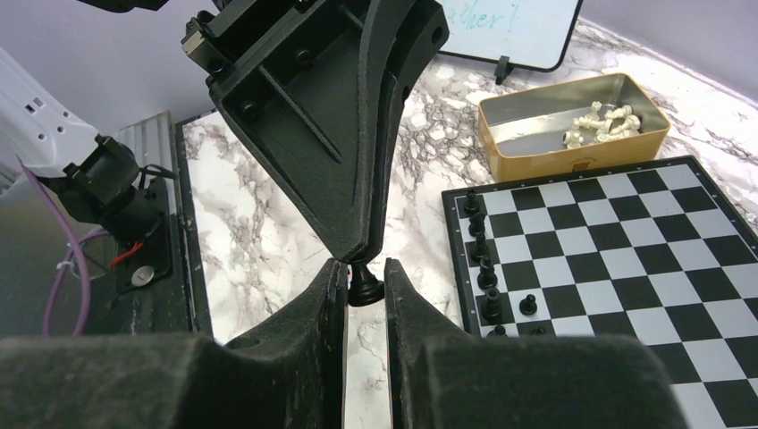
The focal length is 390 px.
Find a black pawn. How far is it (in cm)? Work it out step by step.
Pixel: (488, 279)
Edge pixels: (487, 255), (487, 288)
Size in pixels = 288 - 255 = 33 px
Real size ≈ 3.3 cm
Distance = focal length * real size / size in pixels = 390 * 3.3 / 33 = 39.0 cm
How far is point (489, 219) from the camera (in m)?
0.429
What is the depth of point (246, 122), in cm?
15.5
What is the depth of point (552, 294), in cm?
36.3
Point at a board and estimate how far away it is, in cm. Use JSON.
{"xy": [625, 241], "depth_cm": 38.2}
